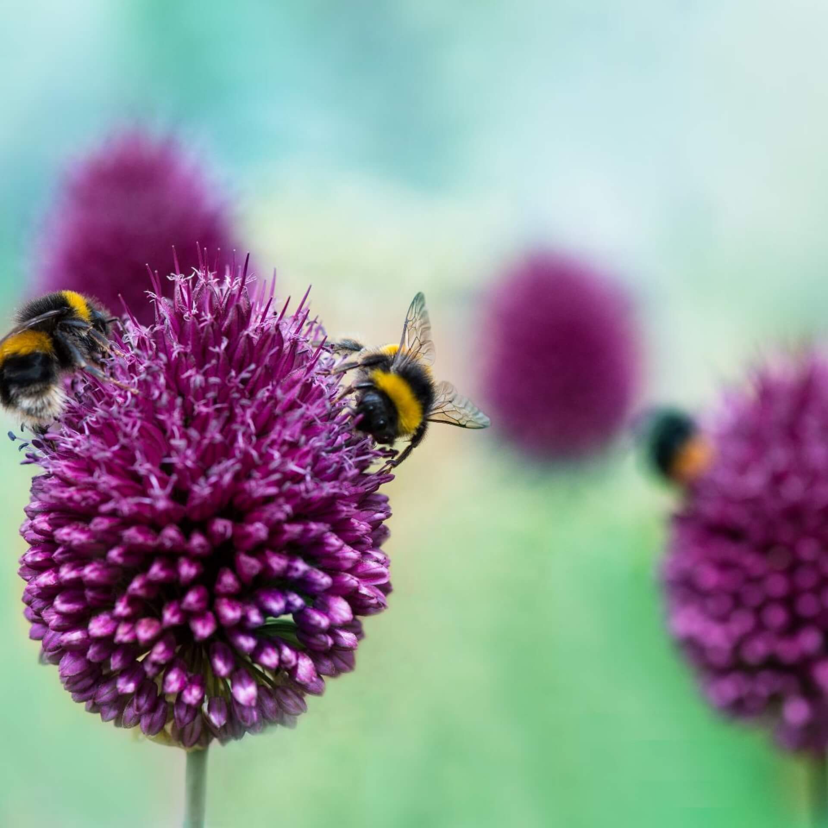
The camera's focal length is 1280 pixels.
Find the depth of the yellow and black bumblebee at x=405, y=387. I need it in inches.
5.1 in
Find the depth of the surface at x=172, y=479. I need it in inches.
4.4 in
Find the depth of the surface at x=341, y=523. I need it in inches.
4.6 in
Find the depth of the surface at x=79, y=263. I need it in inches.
6.7 in
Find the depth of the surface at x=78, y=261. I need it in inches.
6.8 in
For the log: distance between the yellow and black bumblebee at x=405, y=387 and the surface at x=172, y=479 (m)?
0.029 m
